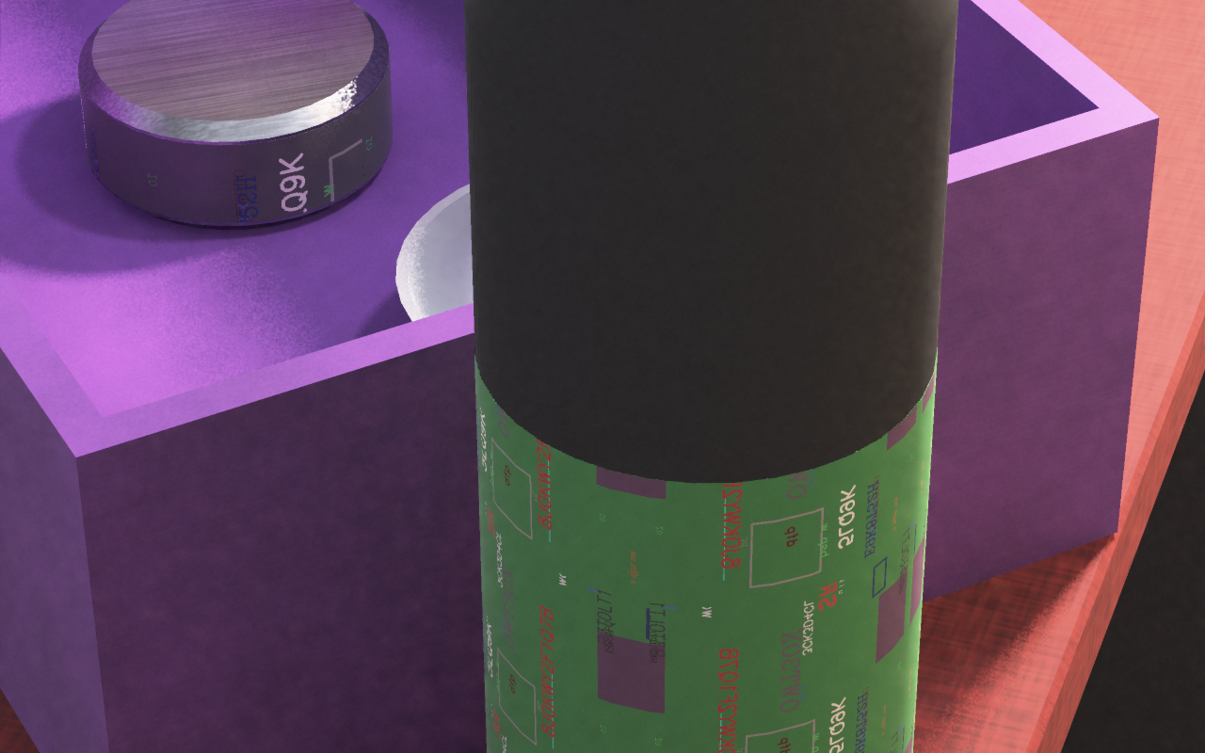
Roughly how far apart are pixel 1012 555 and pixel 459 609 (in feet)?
0.501

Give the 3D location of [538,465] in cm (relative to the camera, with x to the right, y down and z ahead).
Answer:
(-1.2, 1.6, 68.8)

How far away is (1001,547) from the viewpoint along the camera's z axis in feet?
2.917

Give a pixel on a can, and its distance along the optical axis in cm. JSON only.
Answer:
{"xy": [236, 107], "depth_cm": 99.2}

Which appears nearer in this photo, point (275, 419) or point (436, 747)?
point (275, 419)

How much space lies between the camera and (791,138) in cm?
63.2

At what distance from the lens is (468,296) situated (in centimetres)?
96.6

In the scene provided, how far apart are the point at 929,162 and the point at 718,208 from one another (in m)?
0.045

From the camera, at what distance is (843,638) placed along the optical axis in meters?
0.707

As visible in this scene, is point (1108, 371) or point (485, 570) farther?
point (1108, 371)

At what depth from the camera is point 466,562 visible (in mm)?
805

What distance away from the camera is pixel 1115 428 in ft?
2.906

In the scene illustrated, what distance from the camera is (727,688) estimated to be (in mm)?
703

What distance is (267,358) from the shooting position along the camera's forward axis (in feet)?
3.152

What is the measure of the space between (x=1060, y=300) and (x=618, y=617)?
19.6 centimetres

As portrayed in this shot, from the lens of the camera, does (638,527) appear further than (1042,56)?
No

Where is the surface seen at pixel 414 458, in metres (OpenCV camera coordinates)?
(-0.039, 0.017, 0.782)

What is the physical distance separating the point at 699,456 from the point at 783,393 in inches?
0.77
